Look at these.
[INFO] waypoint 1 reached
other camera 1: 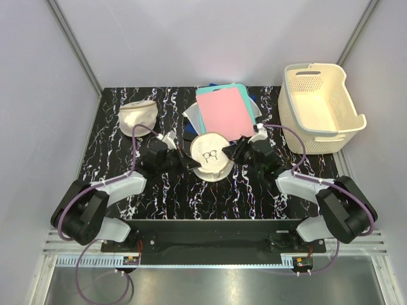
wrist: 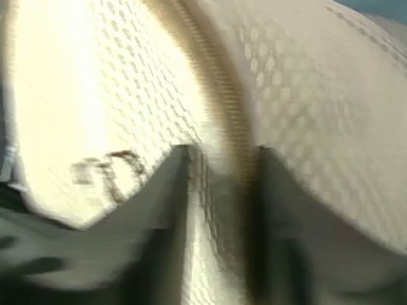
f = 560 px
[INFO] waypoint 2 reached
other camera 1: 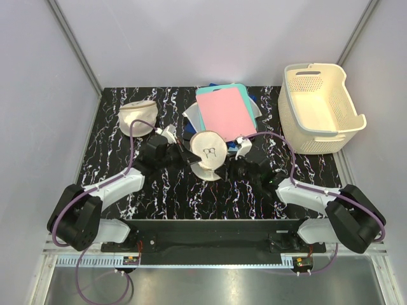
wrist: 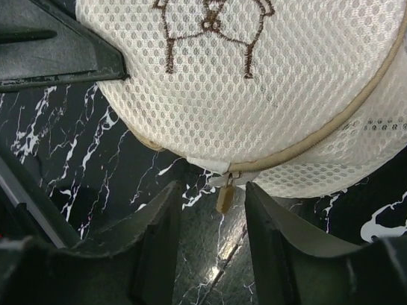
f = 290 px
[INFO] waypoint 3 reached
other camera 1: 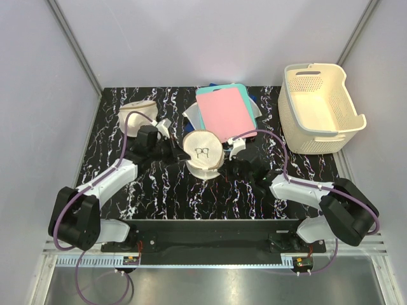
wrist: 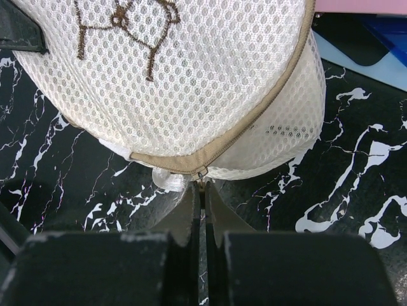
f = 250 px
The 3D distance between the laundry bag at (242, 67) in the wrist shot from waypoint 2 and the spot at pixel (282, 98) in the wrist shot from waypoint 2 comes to 2.4 cm.
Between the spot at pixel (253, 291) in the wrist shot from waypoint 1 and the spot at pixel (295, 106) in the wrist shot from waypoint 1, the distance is 4.7 cm.
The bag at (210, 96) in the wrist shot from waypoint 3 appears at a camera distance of 12.7 cm.
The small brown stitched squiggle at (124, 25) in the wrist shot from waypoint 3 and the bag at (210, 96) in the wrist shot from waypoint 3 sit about 5.3 cm from each other.
